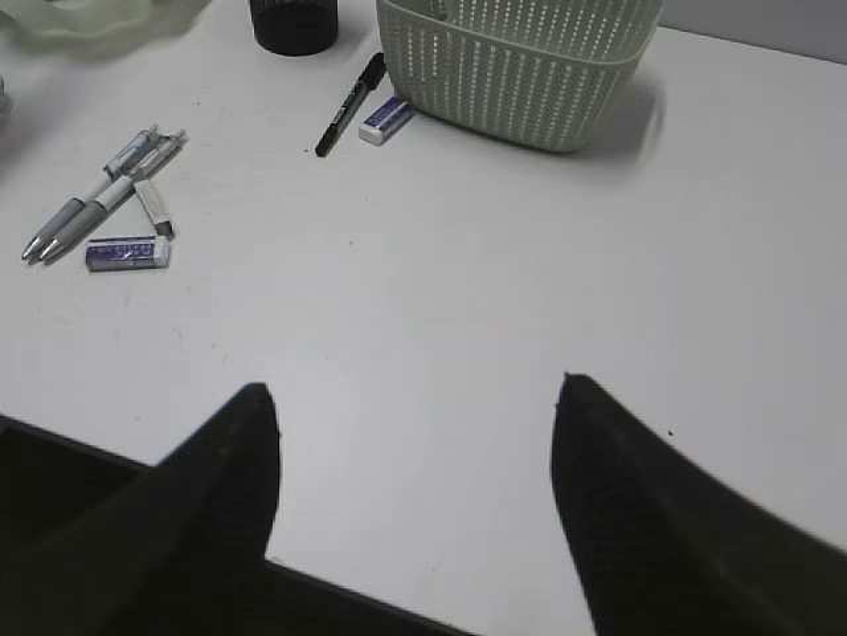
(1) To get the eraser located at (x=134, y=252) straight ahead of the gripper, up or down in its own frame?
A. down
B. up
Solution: A
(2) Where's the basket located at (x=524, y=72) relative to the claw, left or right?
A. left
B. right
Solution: B
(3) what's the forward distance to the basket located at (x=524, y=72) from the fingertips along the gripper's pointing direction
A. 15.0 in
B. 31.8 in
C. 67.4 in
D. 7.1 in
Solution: A
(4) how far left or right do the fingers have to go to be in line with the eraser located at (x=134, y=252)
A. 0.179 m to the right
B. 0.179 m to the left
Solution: B
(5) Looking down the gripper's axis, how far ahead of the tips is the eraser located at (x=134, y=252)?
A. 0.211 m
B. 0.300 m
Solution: B
